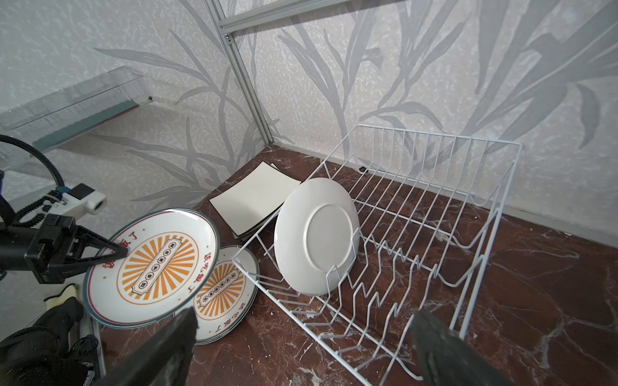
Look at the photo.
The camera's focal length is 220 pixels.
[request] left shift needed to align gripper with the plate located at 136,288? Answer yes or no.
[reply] yes
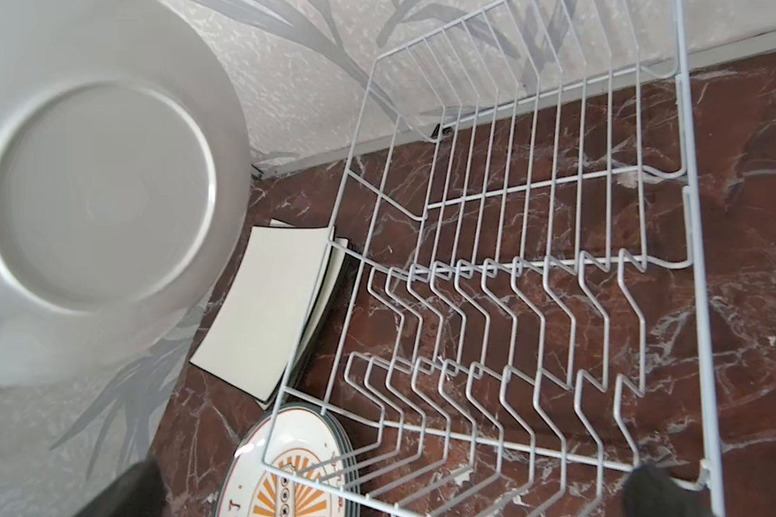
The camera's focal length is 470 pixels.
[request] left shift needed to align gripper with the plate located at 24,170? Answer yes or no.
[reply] yes
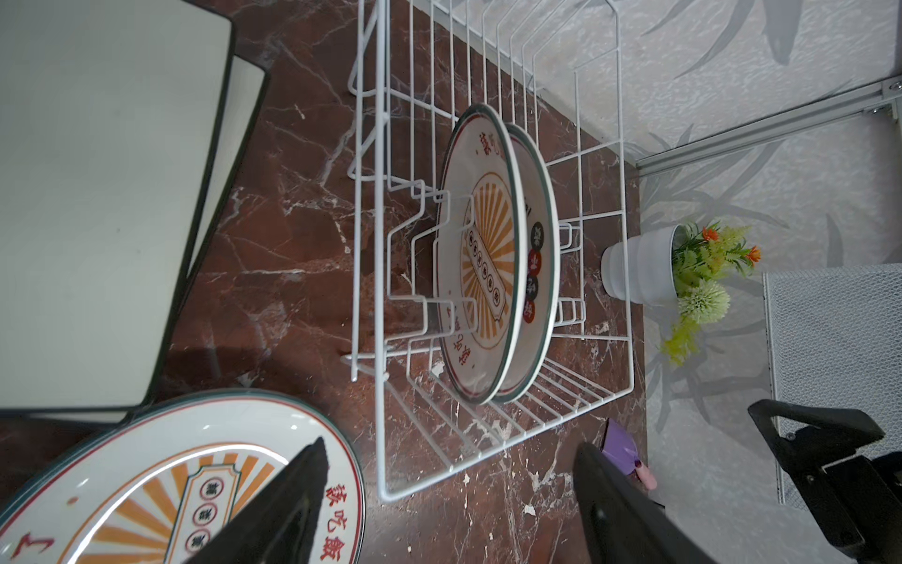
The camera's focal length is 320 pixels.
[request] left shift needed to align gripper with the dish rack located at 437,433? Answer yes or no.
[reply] yes
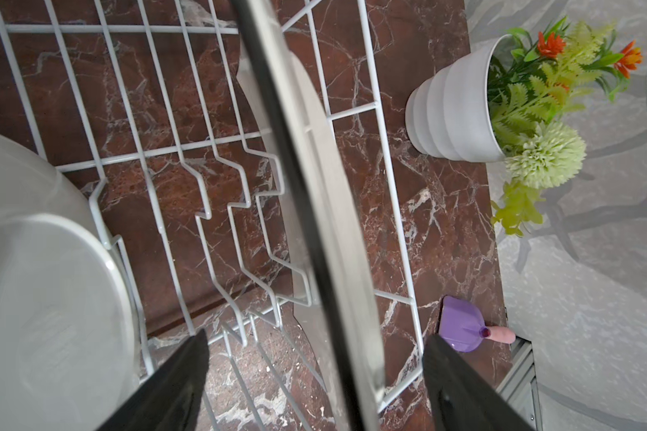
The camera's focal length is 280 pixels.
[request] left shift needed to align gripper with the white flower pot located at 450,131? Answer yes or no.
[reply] no
